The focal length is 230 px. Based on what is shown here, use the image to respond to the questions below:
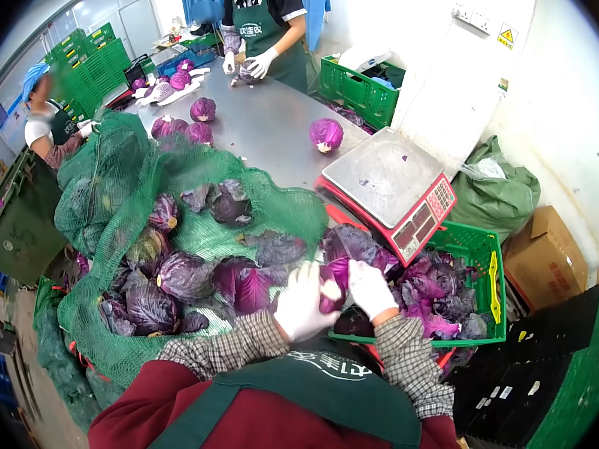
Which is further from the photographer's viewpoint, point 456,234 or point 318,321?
point 456,234

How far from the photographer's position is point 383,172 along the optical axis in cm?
53.8

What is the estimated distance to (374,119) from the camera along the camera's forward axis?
1.248 m

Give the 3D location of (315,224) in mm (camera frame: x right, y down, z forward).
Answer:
(38, -1, 549)

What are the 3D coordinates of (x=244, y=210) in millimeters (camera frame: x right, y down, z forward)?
(-131, -33, 540)

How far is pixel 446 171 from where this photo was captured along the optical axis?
3.583 ft

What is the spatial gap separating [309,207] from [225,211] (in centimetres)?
20.3

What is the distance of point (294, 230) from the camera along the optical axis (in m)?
0.565

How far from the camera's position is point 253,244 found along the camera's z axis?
1.827ft

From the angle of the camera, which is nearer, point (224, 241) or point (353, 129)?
point (224, 241)

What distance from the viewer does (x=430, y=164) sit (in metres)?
0.555

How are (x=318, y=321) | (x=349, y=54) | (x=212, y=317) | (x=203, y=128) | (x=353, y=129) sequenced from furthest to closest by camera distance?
1. (x=349, y=54)
2. (x=353, y=129)
3. (x=203, y=128)
4. (x=212, y=317)
5. (x=318, y=321)

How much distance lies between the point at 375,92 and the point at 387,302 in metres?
1.206

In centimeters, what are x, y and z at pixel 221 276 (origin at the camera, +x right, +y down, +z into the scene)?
(-18.0, 12.1, 50.1)

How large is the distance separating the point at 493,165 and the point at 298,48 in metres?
1.222

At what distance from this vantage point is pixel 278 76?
1082 millimetres

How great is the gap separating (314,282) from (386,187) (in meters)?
0.287

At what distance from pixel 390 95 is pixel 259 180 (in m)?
0.997

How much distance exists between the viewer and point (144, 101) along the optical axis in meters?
0.930

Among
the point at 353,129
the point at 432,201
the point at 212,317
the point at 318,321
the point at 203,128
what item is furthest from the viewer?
the point at 353,129

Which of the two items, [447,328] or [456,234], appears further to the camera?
[456,234]

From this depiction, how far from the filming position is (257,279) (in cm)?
51.8

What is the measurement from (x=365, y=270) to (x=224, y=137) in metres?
0.696
